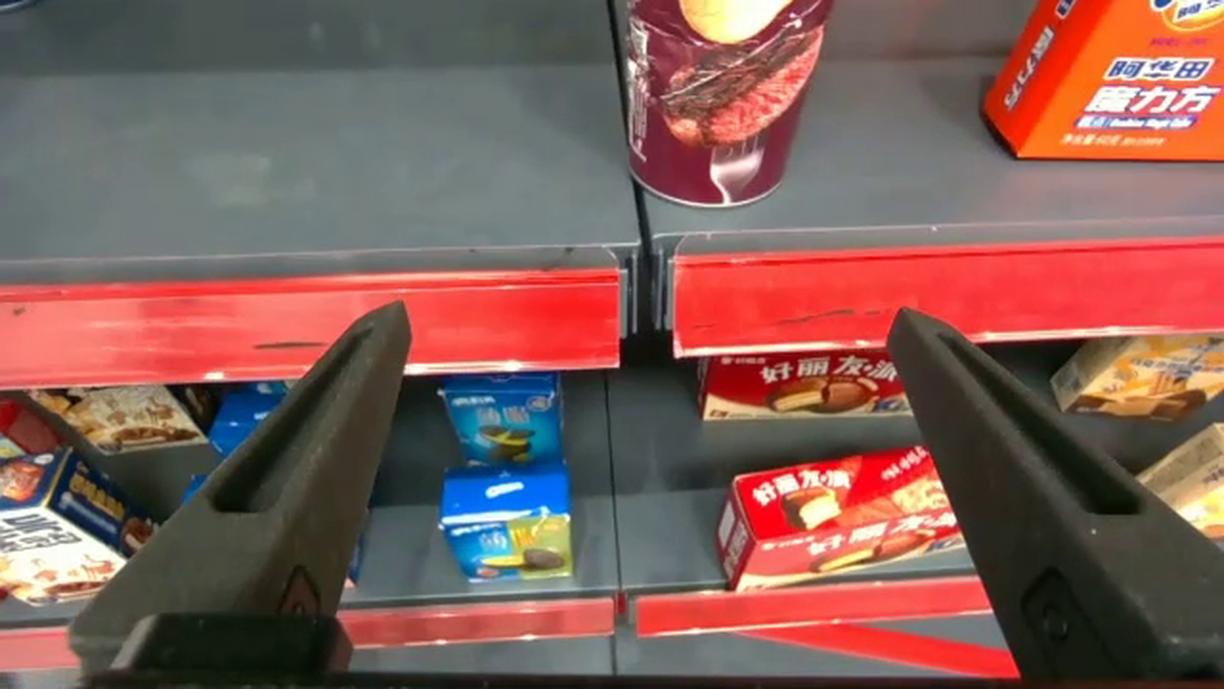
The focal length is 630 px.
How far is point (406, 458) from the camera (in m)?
0.594
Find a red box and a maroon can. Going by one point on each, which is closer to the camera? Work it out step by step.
Red box: pixel (823, 517), depth: about 46.0 cm
Maroon can: pixel (720, 54), depth: about 19.4 cm
Comparison: 19.4 < 46.0
Closer to the camera: maroon can
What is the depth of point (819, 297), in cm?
23.3
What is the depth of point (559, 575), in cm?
52.5
